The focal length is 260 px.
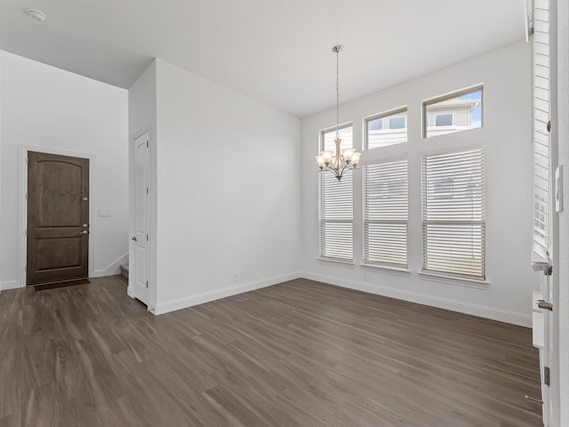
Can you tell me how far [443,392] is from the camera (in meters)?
2.03

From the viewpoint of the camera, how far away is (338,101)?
4.95m

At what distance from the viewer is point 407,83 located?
13.8 feet

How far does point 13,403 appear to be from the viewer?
5.98 feet

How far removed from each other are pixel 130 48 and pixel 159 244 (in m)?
2.52

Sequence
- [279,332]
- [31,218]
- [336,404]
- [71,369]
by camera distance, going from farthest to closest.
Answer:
[31,218], [279,332], [71,369], [336,404]

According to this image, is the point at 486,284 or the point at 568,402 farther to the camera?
the point at 486,284

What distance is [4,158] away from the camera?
4574 mm

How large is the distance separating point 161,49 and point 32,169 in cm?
373

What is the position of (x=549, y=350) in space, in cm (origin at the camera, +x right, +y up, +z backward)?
(132, -69, -136)

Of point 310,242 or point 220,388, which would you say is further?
point 310,242

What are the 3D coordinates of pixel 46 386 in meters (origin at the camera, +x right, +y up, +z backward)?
(-1.85, -1.34, -2.00)

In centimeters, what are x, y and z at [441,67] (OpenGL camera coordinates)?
(223, 208, -383)

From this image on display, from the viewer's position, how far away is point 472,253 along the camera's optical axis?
362 cm

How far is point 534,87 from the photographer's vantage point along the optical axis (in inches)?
81.5

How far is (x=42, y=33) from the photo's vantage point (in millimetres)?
2965

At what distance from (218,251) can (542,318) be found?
3.68m

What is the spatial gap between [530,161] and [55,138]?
25.3 ft

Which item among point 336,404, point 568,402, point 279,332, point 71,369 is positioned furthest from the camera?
point 279,332

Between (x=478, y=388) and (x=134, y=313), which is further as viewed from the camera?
(x=134, y=313)

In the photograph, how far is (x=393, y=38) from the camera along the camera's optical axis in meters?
3.18

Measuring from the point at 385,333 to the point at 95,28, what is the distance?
15.5ft

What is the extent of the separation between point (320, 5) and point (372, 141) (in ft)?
8.10
